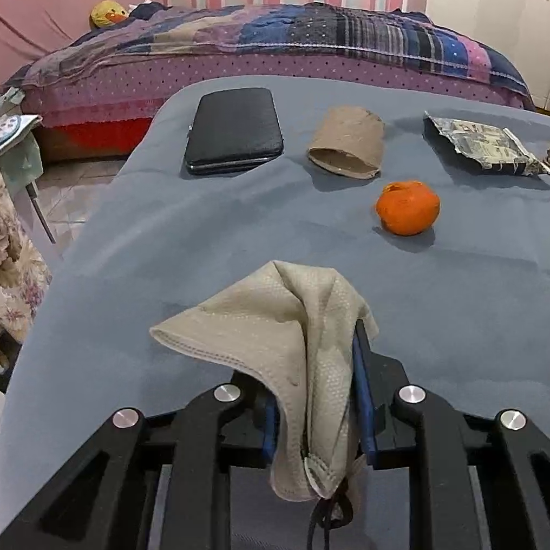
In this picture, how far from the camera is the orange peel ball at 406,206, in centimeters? 20 centimeters
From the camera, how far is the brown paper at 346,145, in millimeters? 235 millimeters
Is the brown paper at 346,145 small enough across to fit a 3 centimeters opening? nope
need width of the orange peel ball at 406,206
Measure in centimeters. 4 centimeters
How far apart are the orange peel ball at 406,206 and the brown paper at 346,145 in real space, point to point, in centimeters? 7 centimeters
